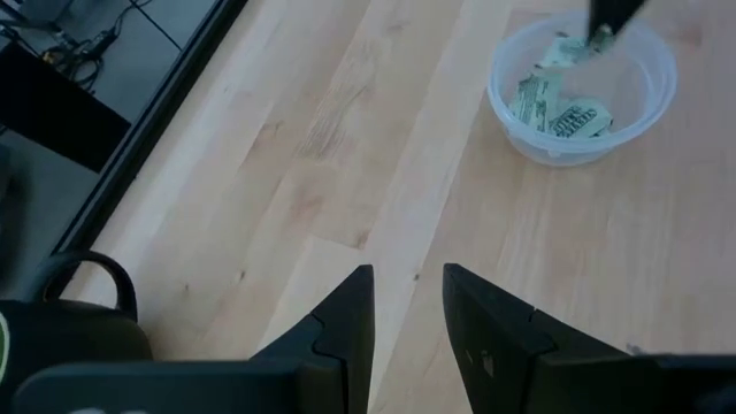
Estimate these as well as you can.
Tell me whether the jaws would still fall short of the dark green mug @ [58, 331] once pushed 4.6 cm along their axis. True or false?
true

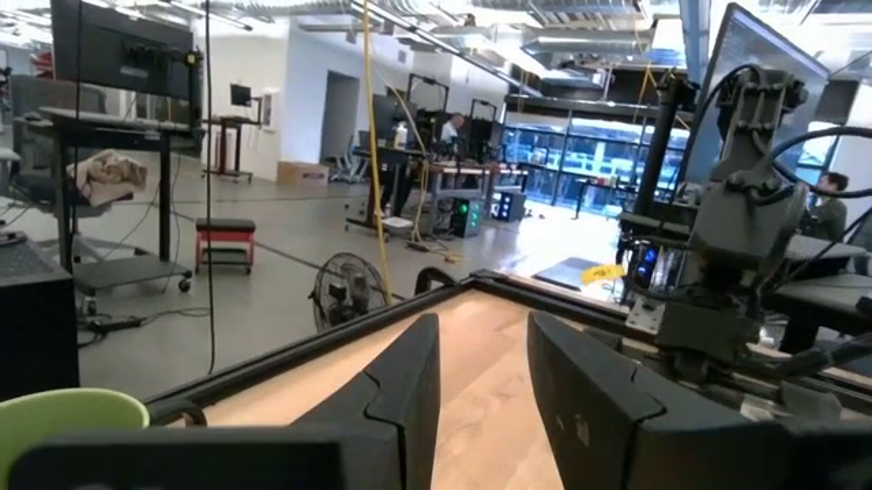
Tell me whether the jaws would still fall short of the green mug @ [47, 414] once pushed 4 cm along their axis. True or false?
true

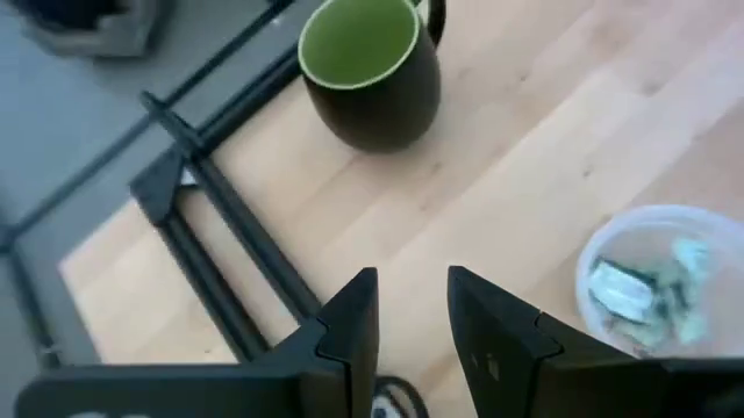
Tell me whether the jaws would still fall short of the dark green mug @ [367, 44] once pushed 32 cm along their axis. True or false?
false

